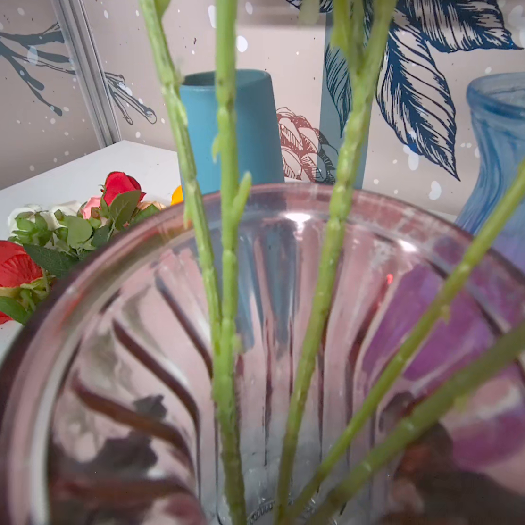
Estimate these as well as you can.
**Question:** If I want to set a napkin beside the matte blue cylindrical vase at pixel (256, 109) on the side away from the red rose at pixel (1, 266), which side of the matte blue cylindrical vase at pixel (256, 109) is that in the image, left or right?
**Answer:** right

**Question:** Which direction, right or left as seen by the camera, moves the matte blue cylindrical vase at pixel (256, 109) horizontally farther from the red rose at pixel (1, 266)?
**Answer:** right

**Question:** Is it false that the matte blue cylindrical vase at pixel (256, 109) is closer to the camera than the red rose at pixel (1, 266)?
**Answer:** no

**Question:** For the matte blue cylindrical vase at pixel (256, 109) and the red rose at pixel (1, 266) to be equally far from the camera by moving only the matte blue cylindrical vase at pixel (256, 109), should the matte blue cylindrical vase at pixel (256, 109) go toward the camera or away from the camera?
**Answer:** away from the camera

